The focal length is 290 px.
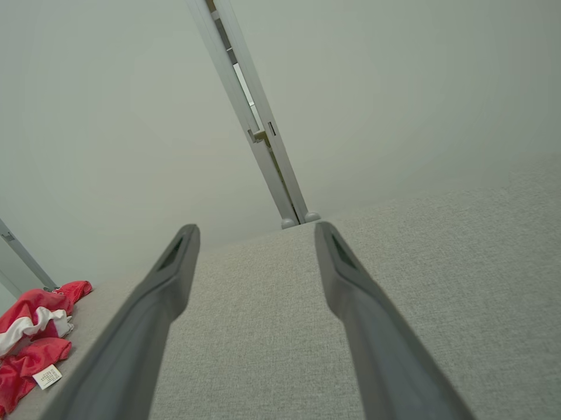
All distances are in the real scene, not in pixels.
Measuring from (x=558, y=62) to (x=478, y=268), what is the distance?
1.899 ft

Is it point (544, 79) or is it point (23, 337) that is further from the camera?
point (544, 79)

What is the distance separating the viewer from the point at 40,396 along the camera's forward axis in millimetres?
325

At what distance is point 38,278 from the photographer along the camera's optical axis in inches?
39.67

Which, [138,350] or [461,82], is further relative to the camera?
[461,82]

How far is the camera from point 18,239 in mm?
939

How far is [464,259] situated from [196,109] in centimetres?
61.8

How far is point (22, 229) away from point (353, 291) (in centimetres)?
125.7

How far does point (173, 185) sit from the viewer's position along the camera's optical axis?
78.6 cm

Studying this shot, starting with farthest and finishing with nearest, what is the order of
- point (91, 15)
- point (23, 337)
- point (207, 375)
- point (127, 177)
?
point (127, 177) > point (91, 15) > point (23, 337) > point (207, 375)

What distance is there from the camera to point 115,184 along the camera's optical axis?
800 mm

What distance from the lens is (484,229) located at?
1.068 feet

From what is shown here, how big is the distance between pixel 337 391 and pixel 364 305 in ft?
0.62

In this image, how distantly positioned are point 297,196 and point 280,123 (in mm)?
196

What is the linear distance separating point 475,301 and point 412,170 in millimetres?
509

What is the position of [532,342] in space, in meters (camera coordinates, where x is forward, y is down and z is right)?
(0.213, 0.092, 0.174)

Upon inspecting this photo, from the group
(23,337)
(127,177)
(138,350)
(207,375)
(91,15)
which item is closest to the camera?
(138,350)

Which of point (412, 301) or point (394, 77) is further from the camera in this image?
point (394, 77)

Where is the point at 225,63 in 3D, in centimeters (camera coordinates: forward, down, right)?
(64.0, -33.3, -12.3)

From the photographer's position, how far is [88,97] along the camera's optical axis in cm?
68.7

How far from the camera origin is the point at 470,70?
23.96 inches

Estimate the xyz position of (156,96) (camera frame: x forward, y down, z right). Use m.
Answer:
(0.676, -0.281, -0.304)

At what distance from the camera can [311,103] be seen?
0.66 metres
